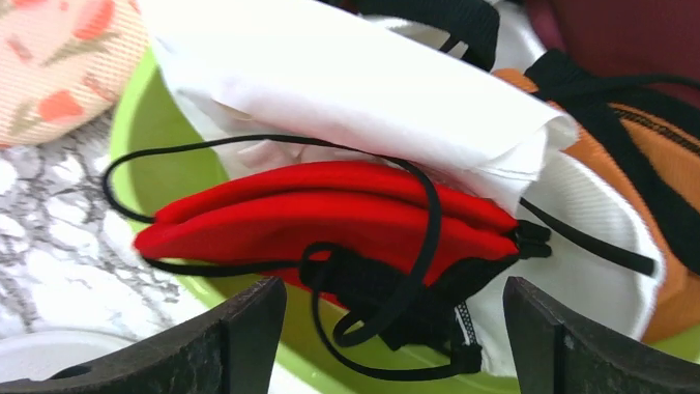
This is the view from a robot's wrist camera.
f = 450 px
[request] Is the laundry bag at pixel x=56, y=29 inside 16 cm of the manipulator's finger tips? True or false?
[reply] False.
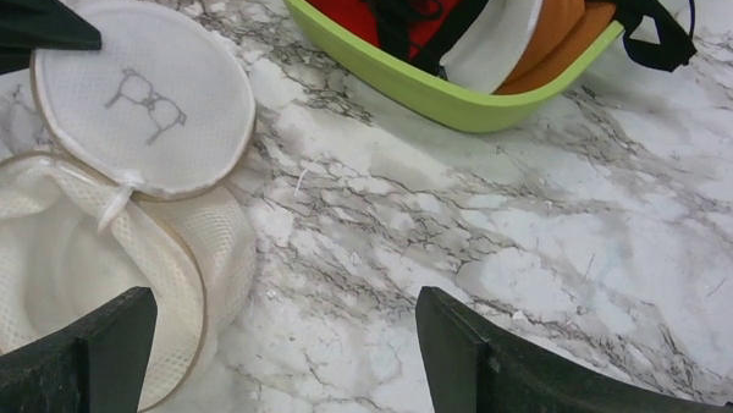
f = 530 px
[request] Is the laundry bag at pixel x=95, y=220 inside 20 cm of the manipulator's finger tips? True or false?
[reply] False.
